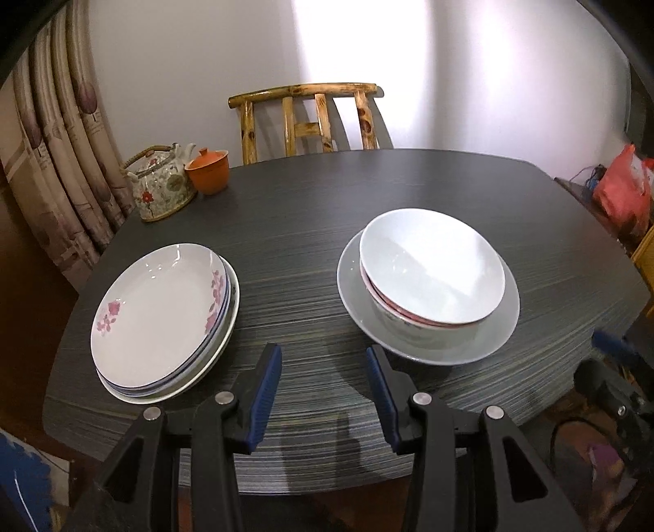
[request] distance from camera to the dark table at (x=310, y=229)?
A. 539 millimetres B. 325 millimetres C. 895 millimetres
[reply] B
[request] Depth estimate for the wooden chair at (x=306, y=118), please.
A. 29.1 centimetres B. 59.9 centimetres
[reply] B
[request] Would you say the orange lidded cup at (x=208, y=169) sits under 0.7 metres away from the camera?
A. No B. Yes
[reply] B
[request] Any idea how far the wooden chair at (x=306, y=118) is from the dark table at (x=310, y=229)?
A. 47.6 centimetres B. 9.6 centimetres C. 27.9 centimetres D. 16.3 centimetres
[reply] A
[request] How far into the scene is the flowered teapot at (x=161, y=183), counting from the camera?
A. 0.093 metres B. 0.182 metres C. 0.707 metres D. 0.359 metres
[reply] D
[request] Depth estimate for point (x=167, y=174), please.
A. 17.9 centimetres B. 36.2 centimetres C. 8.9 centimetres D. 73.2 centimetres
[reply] B
